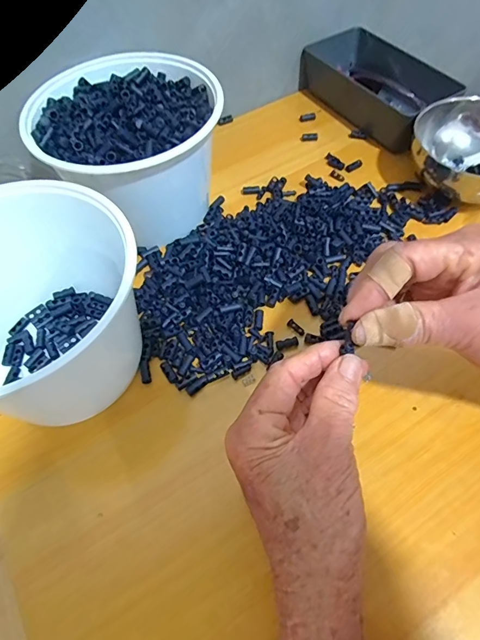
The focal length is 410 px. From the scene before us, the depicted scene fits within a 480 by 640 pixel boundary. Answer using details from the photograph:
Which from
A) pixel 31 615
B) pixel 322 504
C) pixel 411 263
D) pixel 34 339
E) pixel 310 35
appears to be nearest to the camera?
pixel 322 504

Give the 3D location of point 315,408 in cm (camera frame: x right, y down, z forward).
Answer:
(3.9, 4.7, 21.5)

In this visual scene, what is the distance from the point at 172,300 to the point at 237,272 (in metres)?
0.07

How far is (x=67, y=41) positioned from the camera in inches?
14.93

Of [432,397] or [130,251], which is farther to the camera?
[432,397]

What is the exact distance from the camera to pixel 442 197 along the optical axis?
41.2 centimetres

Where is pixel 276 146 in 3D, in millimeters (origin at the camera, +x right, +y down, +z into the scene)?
(43, -205, 484)

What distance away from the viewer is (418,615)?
24.8 centimetres

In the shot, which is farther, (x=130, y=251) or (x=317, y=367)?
(x=130, y=251)

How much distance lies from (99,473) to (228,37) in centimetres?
44.7

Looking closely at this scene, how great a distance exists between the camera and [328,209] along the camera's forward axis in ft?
1.33

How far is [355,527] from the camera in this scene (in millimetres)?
187

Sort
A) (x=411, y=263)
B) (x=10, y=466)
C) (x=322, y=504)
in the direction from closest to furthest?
(x=322, y=504)
(x=411, y=263)
(x=10, y=466)

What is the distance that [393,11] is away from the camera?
52.4 centimetres

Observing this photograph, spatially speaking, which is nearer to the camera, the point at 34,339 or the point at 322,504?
the point at 322,504

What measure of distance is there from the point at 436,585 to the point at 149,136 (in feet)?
1.26

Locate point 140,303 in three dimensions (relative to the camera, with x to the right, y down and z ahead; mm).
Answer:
(-88, -15, 363)

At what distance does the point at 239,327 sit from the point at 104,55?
297mm

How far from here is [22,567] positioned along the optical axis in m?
0.26

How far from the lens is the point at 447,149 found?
0.43m

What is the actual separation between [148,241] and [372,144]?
28.6 cm

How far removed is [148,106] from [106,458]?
29.7 centimetres

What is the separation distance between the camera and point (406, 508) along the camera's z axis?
0.906 feet
